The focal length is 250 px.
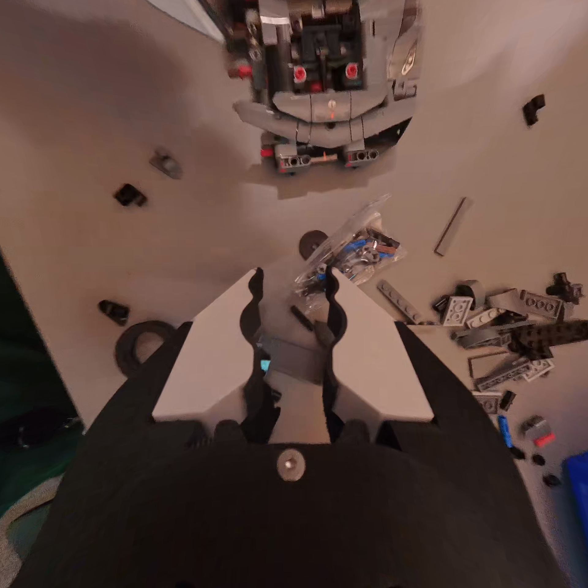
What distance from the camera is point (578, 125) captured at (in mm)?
195

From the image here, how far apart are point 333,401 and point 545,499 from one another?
0.892 ft

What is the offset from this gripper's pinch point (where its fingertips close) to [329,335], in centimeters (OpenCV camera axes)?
(2.6, 4.6, 3.3)

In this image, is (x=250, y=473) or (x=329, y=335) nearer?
(x=250, y=473)

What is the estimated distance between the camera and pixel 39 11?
17.5cm

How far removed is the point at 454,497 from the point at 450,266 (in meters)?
0.19

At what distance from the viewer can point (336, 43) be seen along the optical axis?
0.499ft

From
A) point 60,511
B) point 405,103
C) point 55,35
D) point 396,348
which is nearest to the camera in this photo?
point 60,511

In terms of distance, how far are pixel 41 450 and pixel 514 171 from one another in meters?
0.49

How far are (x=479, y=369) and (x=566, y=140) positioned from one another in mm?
194

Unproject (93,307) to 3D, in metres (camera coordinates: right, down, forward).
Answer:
(-0.148, 0.010, 0.183)

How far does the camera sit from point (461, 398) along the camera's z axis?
0.218ft

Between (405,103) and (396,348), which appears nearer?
(396,348)

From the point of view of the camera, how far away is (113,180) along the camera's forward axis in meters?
0.18

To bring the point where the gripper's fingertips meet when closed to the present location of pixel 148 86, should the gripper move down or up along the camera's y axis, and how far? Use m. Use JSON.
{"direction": "up", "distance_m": 0.137}

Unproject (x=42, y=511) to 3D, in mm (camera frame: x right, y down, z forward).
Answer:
(-347, 300, 340)

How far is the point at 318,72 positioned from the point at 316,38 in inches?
0.66

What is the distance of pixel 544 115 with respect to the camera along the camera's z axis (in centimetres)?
19.4

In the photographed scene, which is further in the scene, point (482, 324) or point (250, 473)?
point (482, 324)

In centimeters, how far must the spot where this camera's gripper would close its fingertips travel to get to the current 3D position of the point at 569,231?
22.7

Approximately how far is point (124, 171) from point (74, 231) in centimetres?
5.7

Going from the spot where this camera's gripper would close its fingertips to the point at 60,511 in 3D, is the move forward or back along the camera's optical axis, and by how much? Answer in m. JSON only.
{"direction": "back", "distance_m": 0.106}

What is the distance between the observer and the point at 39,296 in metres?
0.18

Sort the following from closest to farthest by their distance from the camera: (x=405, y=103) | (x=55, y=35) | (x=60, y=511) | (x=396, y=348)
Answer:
(x=60, y=511) → (x=396, y=348) → (x=405, y=103) → (x=55, y=35)

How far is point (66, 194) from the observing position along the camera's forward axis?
0.18 meters

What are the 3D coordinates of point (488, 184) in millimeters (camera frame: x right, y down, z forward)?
(153, -86, 194)

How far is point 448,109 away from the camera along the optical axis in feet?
0.63
